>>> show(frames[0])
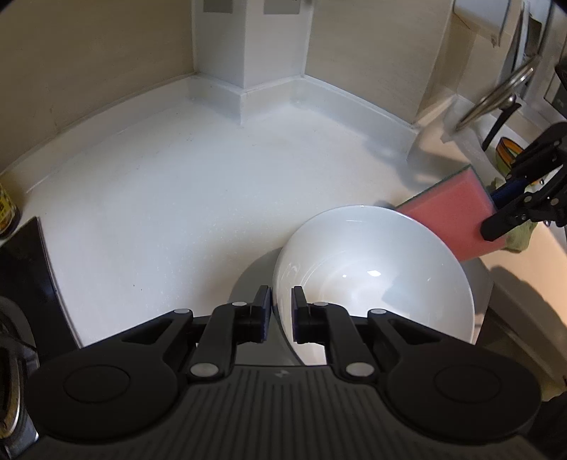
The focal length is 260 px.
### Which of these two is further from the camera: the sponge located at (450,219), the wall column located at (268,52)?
wall column

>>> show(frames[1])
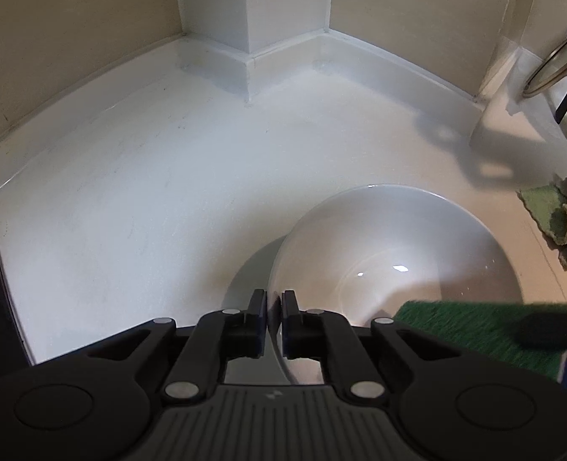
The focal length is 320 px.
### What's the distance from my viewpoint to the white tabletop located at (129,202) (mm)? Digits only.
284

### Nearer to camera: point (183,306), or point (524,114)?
point (183,306)

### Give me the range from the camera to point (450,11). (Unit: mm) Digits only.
256

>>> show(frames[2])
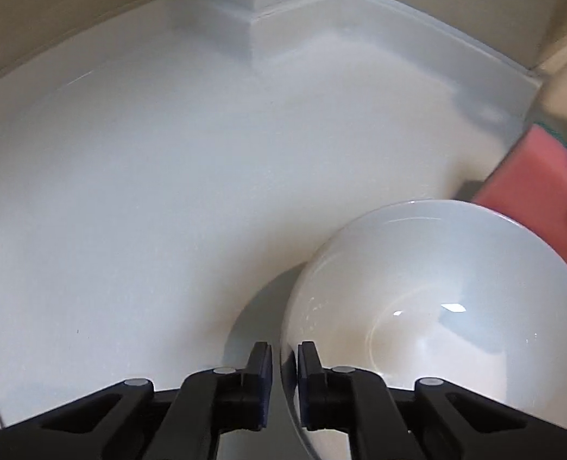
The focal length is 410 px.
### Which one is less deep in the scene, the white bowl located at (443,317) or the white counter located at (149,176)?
white bowl

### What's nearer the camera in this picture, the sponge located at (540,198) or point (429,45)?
sponge located at (540,198)

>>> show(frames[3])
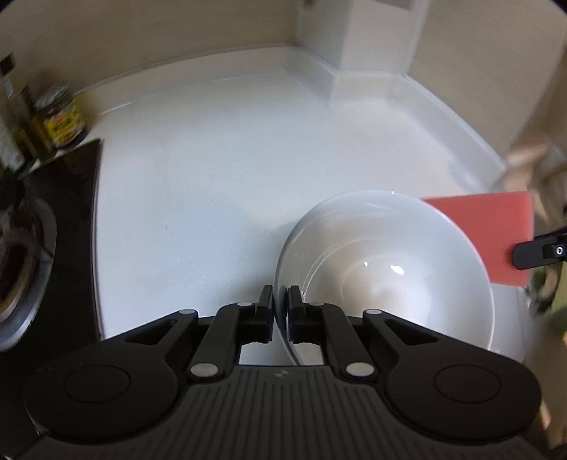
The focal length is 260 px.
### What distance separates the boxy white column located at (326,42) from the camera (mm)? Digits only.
342

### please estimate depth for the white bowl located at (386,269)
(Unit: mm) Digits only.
199

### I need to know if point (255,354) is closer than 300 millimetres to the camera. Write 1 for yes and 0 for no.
1

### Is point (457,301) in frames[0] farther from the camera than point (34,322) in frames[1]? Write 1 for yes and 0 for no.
0

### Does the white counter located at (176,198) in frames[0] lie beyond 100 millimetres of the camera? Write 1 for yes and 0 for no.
1

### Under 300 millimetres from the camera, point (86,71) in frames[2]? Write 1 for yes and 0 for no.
0

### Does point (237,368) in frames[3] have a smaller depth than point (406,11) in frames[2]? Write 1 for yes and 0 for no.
1

